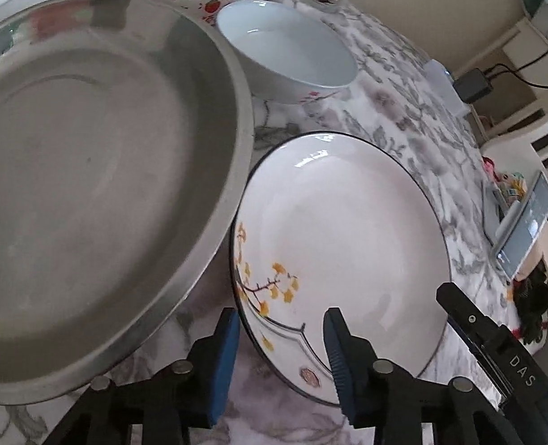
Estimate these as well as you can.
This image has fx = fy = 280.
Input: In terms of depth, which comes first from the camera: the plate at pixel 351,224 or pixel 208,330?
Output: Pixel 208,330.
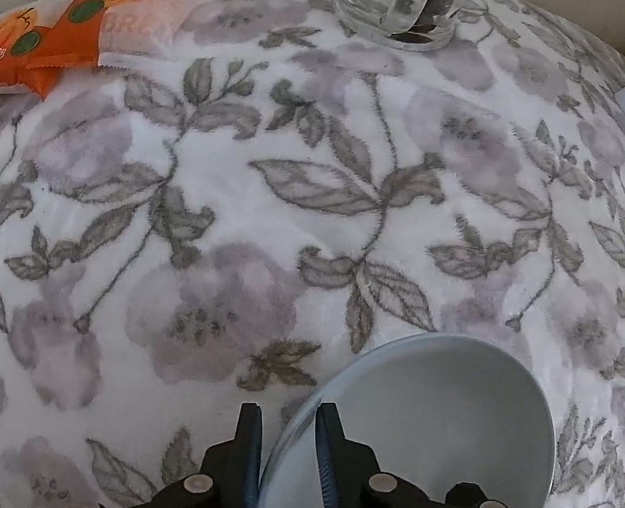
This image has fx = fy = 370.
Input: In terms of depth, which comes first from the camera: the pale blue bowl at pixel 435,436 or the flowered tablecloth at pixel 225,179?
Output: The pale blue bowl.
